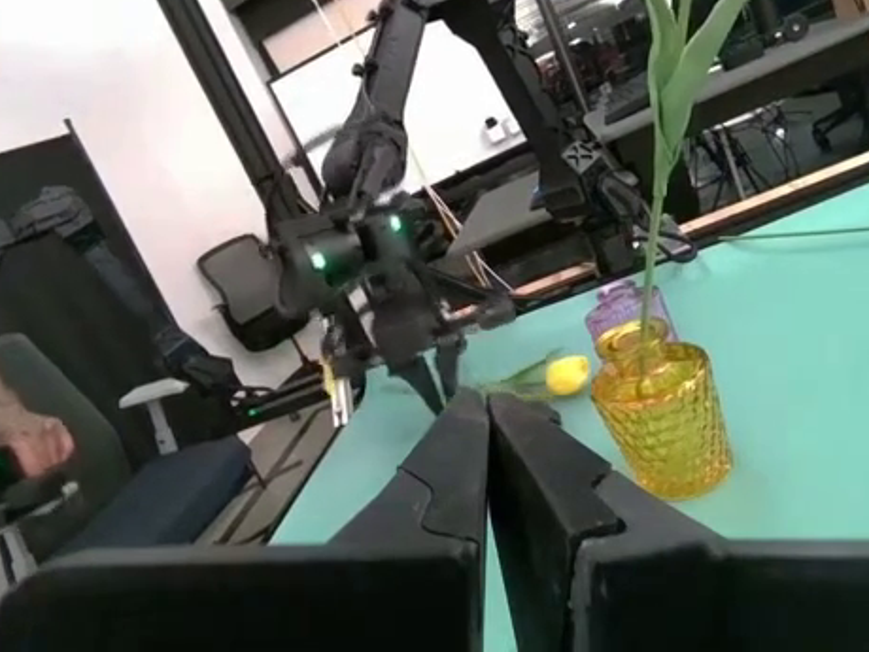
Q1. how wide the yellow vase @ (654, 384) is?
A1. approximately 6.6 centimetres

Q2. What's the distance to the yellow vase @ (654, 384) from the camera position?
A2. approximately 36.4 centimetres

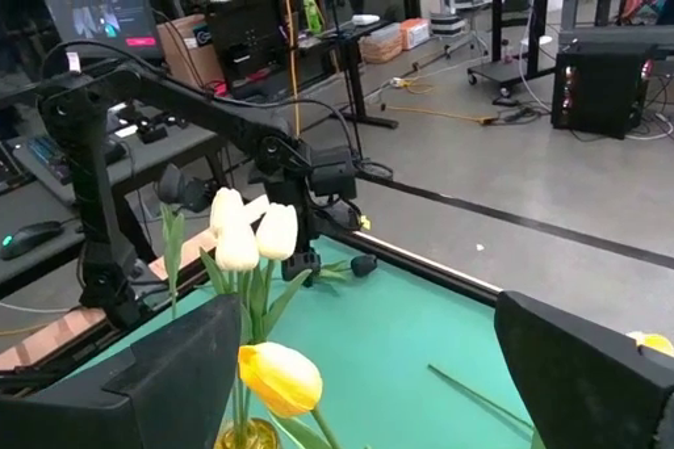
Q3. how wide the yellow tulip @ (279, 373) is?
A3. approximately 2.9 centimetres

Q4. What's the distance to the yellow tulip @ (279, 373) from the camera position?
A4. approximately 20.9 centimetres

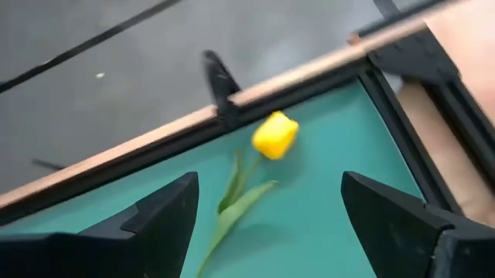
Q5. What's the distance to the long green leaf @ (234, 211) from the camera position?
A5. approximately 24.1 centimetres

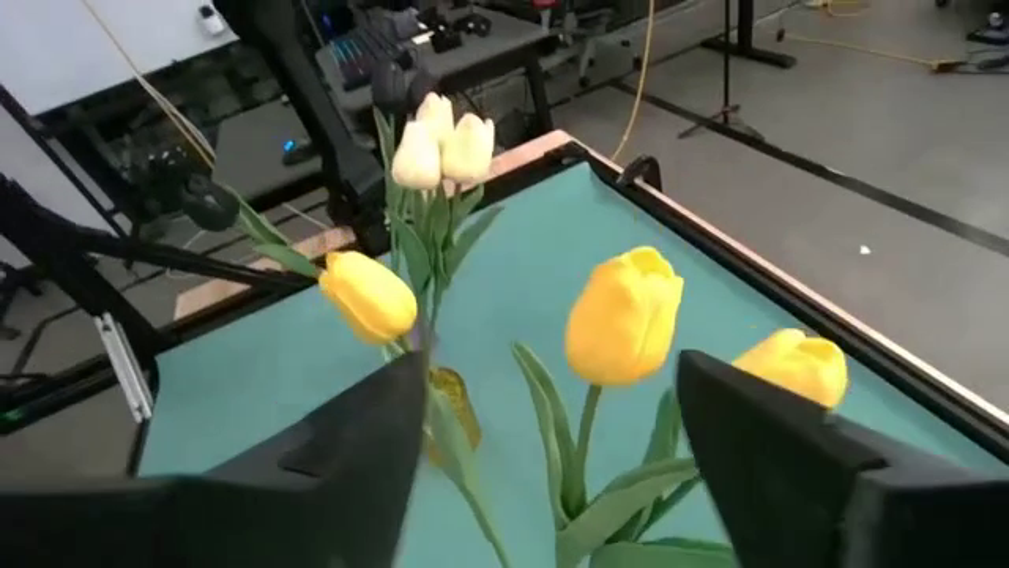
Q6. What's the distance to the yellow tulip @ (363, 286) from the camera position?
A6. approximately 21.7 centimetres

